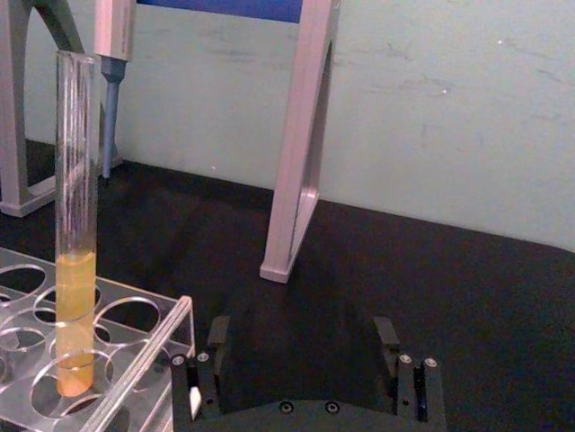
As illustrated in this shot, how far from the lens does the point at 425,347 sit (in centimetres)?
27.2

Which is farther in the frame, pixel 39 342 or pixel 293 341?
pixel 293 341

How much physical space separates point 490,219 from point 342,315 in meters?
0.260

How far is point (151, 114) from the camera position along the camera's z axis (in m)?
0.471

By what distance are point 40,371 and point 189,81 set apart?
36.6 centimetres

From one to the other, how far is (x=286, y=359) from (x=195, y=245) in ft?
0.506

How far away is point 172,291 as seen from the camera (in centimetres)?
29.6

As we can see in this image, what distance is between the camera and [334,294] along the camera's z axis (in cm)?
31.2

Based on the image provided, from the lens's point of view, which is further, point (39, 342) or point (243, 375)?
point (243, 375)

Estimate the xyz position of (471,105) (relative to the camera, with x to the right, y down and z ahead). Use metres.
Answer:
(0.200, -0.119, 0.378)

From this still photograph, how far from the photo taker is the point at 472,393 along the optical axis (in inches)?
9.49

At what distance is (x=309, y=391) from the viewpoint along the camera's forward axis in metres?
0.232

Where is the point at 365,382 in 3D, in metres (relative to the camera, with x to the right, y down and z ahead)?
(0.055, 0.114, 0.242)

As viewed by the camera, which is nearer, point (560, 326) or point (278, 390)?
point (278, 390)

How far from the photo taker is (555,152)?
38.1cm

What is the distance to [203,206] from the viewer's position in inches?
16.48

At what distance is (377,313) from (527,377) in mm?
114

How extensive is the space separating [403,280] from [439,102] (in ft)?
0.650

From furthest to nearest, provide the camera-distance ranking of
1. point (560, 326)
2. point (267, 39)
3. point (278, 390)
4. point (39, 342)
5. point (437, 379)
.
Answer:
point (267, 39) > point (560, 326) > point (278, 390) > point (39, 342) > point (437, 379)

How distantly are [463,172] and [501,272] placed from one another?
4.73 inches

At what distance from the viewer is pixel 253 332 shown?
0.268 m

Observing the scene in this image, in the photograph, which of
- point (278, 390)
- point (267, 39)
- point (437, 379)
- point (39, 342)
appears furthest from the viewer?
point (267, 39)

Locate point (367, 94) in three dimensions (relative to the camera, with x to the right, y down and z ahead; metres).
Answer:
(0.093, -0.136, 0.395)
